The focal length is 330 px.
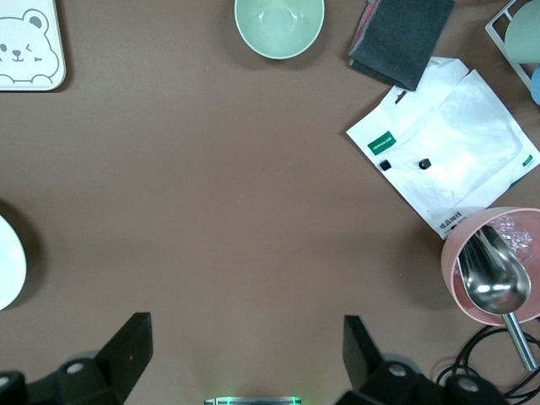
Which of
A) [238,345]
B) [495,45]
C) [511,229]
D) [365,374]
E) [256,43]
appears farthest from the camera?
[238,345]

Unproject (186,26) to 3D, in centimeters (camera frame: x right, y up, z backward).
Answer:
(-12.7, 26.1, -47.7)

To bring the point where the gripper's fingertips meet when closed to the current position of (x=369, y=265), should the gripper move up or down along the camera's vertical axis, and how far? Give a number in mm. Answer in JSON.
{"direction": "down", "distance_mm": 50}

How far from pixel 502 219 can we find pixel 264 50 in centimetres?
47.2

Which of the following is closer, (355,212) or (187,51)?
(187,51)

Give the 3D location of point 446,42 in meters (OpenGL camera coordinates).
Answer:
(0.266, 0.246, -0.492)

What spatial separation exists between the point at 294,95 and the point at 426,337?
51.5 cm

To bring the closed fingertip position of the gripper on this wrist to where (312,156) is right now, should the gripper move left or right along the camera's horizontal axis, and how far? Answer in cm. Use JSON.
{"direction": "right", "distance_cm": 7.6}

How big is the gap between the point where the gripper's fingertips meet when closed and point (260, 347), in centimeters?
50.7

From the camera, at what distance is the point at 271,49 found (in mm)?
468

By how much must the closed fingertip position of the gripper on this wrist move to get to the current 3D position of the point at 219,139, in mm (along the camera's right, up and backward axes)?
(-73, 162, -357)

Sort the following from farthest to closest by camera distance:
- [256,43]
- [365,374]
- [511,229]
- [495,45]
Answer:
[511,229] > [495,45] > [256,43] > [365,374]

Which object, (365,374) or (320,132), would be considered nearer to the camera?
(365,374)

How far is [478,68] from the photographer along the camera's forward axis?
19.81 inches

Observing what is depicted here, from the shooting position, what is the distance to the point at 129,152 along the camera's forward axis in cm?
52.2

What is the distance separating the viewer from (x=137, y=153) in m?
0.52

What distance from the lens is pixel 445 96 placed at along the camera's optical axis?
1.671ft

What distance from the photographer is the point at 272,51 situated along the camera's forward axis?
1.525 feet

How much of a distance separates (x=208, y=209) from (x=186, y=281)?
0.14 metres

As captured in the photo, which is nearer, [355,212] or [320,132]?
[320,132]

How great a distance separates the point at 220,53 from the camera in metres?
0.49

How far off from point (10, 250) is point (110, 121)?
0.903 feet

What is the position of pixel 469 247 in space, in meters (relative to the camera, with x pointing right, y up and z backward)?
(0.329, -0.073, -0.541)

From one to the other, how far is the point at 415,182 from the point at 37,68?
0.61 meters

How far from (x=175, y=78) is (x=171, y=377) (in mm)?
553

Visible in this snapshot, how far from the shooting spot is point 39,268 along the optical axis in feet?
1.87

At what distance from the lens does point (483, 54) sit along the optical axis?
0.50 m
